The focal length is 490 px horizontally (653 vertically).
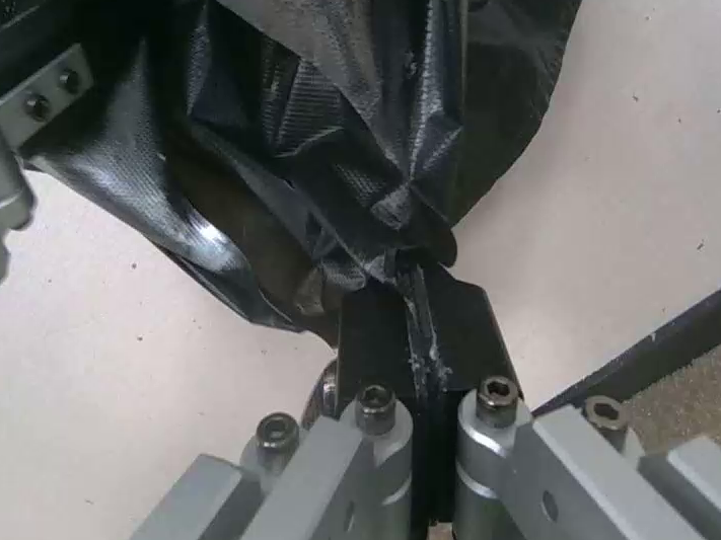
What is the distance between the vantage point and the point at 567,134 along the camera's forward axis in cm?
37.4

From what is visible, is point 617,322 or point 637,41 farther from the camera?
point 617,322

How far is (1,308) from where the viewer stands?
1.410 feet

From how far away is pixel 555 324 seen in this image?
0.49 metres

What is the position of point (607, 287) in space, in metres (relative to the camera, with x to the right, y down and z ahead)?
(0.239, 0.012, 0.467)

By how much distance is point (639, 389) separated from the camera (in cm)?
53.8

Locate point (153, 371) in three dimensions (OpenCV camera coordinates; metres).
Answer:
(-0.206, 0.076, 0.486)

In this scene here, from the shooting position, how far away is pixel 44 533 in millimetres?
636

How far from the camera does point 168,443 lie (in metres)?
0.55

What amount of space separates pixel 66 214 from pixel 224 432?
0.810ft

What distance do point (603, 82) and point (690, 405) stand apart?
310 millimetres

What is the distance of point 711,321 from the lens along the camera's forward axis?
0.49m

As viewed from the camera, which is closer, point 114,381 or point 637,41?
point 637,41

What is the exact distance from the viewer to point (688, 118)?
0.37 m

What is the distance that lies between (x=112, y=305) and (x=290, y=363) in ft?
0.55

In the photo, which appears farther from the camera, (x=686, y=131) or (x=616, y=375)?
(x=616, y=375)

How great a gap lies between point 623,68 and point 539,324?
0.20 meters
